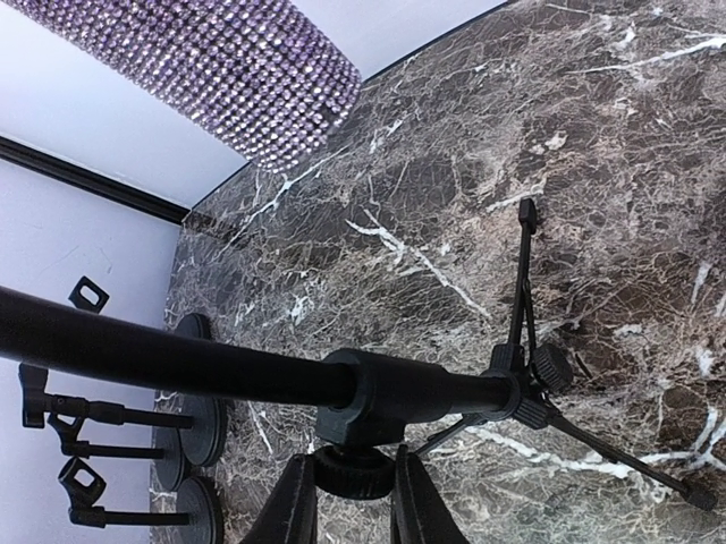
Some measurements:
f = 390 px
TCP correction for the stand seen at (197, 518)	Left by 18.2 centimetres, down by 33.0 centimetres
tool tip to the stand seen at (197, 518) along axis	14.6 centimetres
